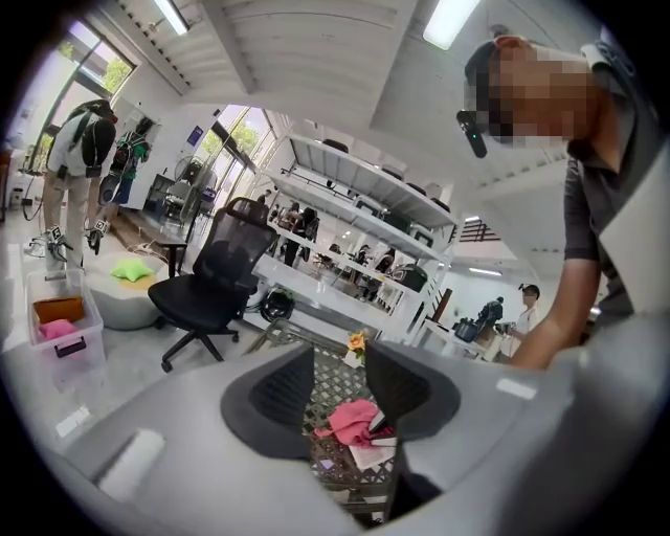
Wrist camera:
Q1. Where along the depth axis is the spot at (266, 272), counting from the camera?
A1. Approx. 1.29 m

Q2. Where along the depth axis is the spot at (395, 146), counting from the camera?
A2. Approx. 1.75 m

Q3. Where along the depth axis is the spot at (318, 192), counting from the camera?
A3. Approx. 1.23 m

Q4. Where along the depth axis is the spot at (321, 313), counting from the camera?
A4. Approx. 1.97 m

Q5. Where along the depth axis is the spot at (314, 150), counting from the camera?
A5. Approx. 1.30 m

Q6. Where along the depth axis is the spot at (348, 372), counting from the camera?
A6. Approx. 0.54 m

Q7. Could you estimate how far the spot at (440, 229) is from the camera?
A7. Approx. 1.73 m

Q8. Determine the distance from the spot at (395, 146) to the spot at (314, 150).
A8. Approx. 1.21 m

